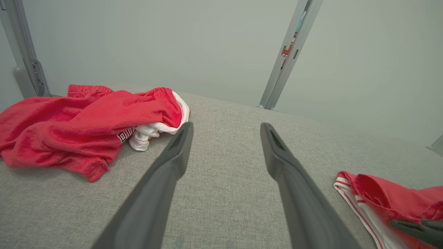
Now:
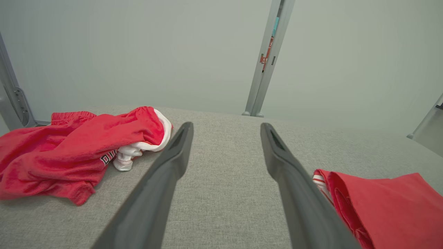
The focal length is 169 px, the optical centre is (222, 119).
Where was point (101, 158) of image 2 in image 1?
[118, 135]
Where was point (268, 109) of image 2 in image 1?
[284, 104]
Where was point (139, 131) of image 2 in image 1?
[158, 112]
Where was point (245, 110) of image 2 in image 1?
[260, 102]
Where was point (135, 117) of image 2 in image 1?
[153, 97]
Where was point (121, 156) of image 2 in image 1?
[138, 135]
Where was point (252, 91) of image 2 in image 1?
[270, 84]
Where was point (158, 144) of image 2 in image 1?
[176, 126]
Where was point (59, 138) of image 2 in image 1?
[75, 110]
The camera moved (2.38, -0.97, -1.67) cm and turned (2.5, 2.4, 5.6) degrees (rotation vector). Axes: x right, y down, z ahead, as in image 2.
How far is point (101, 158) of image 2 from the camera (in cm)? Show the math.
Same point in image 1: (118, 135)
Lens distortion: small
With the camera's turn undone = (118, 135) rotated by (-2.5, -2.4, -5.6) degrees = (110, 154)
Parallax in x = 110 - 101 = 9 px, too small to triangulate
Depth ~ 21.4 cm
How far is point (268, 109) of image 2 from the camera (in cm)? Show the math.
Same point in image 1: (284, 104)
Lens distortion: small
With the camera's turn undone = (284, 104) rotated by (-2.5, -2.4, -5.6) degrees = (275, 106)
Parallax in x = 275 - 268 = 7 px, too small to triangulate
Depth ~ 79.1 cm
